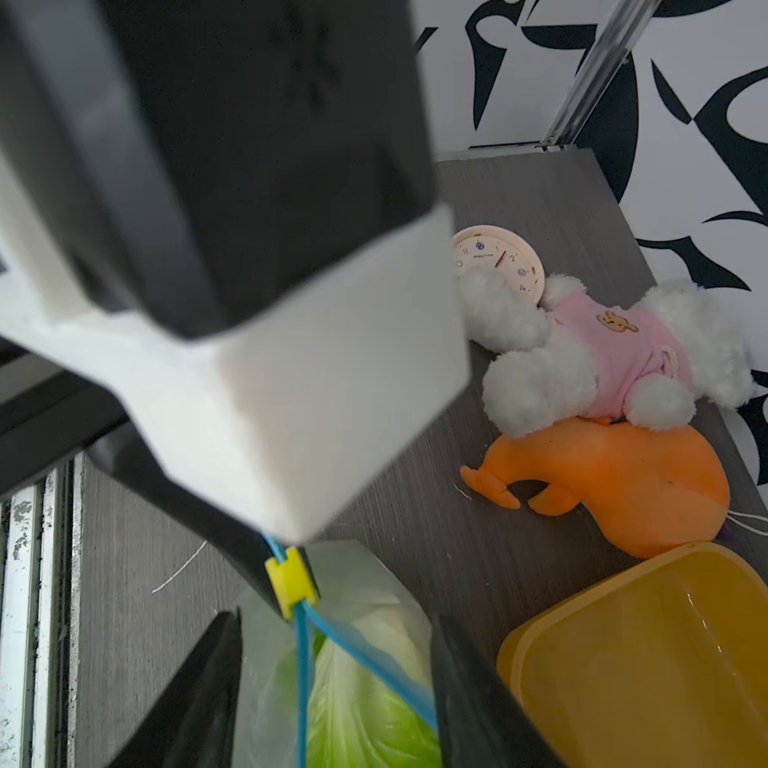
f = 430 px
Would a 5.5 inches advance of the TCP along its approach vector fall short of the orange plush toy at (634, 480)? Yes
For alignment with the orange plush toy at (634, 480), what lateral step should the arm take? Reply in plain English. Just about 9.6 inches to the right.
